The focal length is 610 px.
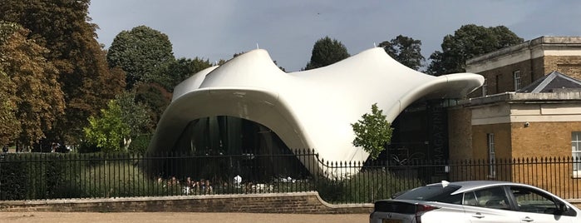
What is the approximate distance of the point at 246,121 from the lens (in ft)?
85.0

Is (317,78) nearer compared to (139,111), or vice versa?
(317,78)

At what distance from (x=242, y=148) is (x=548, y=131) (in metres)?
12.3

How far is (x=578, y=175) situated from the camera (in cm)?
2019

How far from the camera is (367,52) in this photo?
1098 inches

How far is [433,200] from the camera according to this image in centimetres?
884

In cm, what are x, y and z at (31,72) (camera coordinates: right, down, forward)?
(-1199, -179, 2839)

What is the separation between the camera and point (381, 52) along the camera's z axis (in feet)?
91.5

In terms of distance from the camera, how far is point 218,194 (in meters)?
15.5

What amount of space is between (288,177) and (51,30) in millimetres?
24550

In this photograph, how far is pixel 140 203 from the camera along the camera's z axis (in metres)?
14.9

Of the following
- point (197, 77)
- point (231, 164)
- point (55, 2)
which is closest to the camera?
point (231, 164)

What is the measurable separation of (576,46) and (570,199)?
70.0 feet

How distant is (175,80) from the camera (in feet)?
235

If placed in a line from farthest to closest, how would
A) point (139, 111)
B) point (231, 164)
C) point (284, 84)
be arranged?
point (139, 111) → point (284, 84) → point (231, 164)

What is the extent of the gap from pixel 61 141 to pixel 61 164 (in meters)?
28.2

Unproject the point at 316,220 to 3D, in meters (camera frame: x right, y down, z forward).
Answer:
(0.59, 2.47, 14.00)

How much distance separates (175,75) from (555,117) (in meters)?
56.4

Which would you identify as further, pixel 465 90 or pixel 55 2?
pixel 55 2

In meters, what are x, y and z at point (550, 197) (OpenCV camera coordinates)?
(3.99, 1.32, 9.43)

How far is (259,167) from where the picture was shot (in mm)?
18891

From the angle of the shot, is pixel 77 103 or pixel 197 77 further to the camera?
pixel 77 103

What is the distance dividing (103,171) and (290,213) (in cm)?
539
